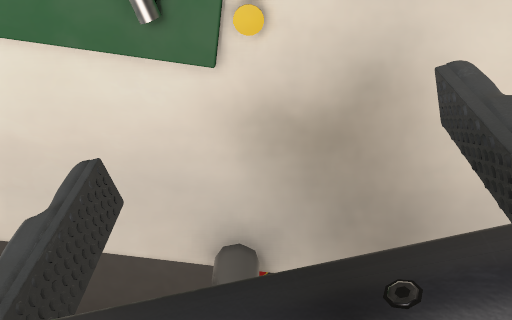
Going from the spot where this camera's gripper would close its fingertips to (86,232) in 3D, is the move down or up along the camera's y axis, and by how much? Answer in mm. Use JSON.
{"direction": "down", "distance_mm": 28}

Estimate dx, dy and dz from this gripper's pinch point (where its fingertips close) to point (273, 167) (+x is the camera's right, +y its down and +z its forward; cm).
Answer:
(1.2, 1.3, 25.1)

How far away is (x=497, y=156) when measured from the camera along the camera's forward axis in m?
0.103

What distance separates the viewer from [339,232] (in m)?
0.443

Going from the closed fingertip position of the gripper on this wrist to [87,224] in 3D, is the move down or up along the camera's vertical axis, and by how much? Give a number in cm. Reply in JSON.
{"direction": "down", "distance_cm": 2.6}

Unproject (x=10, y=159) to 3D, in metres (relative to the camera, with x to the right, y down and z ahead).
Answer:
(-0.212, 0.000, 0.408)

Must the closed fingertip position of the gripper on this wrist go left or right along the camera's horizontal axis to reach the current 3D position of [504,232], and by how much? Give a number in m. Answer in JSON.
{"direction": "right", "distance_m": 0.030}

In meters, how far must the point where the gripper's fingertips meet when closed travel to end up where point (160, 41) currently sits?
0.217

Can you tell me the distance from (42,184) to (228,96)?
189mm

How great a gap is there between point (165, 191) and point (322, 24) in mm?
197

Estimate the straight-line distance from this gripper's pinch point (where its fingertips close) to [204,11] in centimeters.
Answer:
20.6

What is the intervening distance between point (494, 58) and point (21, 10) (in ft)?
1.135

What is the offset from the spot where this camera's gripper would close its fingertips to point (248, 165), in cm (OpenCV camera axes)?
(-1.0, 1.1, 25.1)

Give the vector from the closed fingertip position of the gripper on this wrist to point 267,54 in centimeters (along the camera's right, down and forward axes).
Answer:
(0.6, -7.3, 20.0)

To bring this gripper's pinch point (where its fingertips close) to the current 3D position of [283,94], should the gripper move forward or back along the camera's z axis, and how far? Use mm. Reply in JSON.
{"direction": "forward", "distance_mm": 216}

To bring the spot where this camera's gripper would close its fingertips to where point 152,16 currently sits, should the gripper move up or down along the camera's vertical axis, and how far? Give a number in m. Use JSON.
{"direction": "up", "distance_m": 0.091}

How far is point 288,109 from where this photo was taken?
1.243ft

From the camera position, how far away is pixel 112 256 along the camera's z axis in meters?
1.469

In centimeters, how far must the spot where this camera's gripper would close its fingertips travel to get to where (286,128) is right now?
23.4

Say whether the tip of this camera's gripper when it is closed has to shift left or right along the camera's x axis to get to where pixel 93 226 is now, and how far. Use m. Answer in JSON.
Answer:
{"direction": "left", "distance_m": 0.053}
